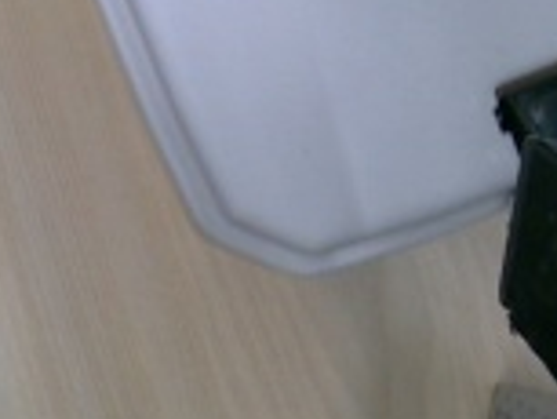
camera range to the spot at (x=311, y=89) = 135 millimeters
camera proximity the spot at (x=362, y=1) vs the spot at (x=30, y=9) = the spot at (x=362, y=1)
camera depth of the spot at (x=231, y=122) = 133 millimeters
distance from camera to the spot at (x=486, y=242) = 298 millimeters
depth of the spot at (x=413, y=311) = 295 millimeters
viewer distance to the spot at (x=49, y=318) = 272 millimeters
